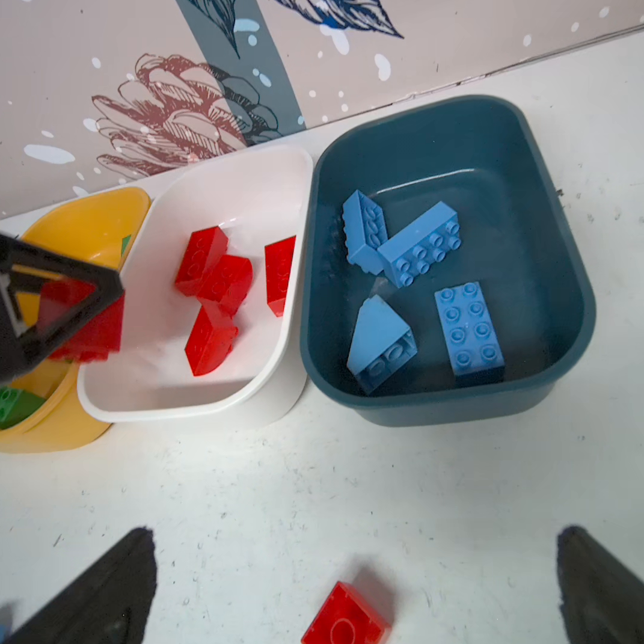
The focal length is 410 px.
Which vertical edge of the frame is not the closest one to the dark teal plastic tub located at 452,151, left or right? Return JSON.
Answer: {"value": "left"}
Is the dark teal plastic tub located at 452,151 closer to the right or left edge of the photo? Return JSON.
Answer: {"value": "right"}
